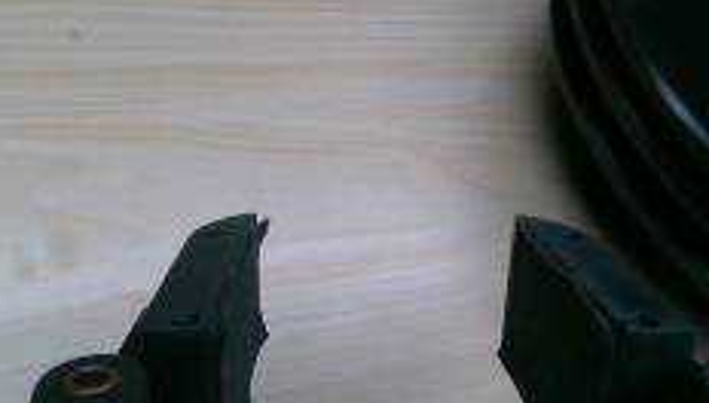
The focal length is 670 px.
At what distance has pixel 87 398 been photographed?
0.214ft

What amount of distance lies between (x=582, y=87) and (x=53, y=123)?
13.5 cm

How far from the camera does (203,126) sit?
0.175 meters

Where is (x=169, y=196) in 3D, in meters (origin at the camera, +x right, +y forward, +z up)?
(-0.045, 0.160, 0.001)

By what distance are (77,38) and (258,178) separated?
0.216ft

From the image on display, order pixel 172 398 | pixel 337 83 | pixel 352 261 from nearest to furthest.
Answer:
pixel 172 398, pixel 352 261, pixel 337 83

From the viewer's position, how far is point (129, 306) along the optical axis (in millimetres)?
141

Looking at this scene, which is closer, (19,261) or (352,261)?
(19,261)

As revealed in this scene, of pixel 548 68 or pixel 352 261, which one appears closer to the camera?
pixel 352 261

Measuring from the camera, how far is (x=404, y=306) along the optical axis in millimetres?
158

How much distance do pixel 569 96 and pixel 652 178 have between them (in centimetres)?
3.3

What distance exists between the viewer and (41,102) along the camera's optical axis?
6.56 inches

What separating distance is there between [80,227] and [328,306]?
60 millimetres

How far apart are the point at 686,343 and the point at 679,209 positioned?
9.5 cm

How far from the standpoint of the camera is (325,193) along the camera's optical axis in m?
0.172

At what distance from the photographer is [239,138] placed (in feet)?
0.575

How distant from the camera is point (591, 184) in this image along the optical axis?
0.652ft

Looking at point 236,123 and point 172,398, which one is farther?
point 236,123

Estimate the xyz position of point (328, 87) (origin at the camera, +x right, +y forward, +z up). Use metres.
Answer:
(-0.008, 0.195, 0.033)

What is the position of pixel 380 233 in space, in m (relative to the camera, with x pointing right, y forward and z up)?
(0.006, 0.169, -0.008)

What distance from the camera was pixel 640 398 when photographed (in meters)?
0.073

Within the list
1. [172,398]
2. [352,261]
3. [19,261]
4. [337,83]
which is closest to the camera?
[172,398]

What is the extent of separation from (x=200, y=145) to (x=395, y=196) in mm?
53
